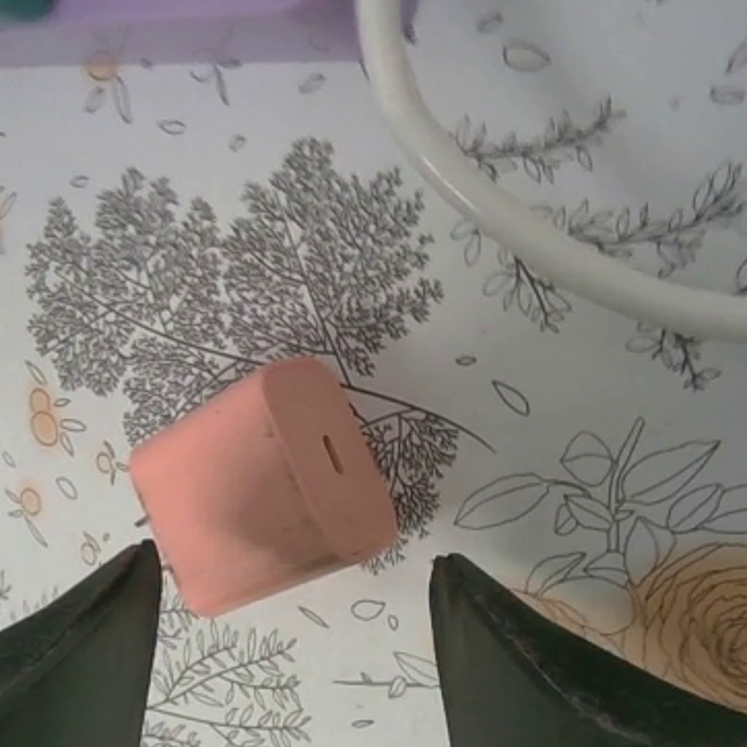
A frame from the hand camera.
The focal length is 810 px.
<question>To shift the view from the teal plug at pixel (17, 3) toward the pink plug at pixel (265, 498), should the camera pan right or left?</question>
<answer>right</answer>
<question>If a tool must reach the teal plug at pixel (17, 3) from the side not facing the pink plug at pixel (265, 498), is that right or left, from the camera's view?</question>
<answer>left</answer>
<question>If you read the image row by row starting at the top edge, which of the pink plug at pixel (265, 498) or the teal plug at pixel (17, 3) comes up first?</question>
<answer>the teal plug</answer>
